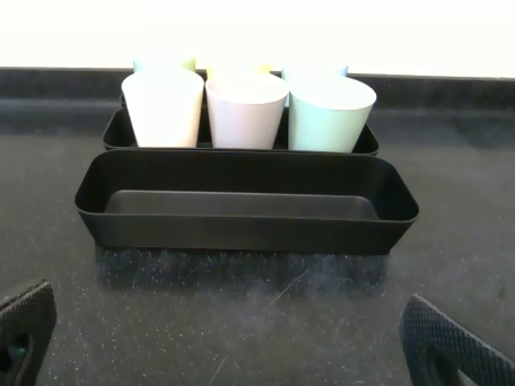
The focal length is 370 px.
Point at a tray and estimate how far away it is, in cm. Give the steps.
Position in the image: (244, 227)
Endpoints: (76, 195), (416, 206)
Apparent size = √((416 − 76)² + (206 − 195)²) = 340 px
Actual size ≈ 26.4 cm
Distance from the camera = focal length × actual size / apparent size = 370 × 26.4 / 340 = 28.7 cm
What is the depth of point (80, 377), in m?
0.216
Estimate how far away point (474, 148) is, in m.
0.428
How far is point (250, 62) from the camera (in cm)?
41.4
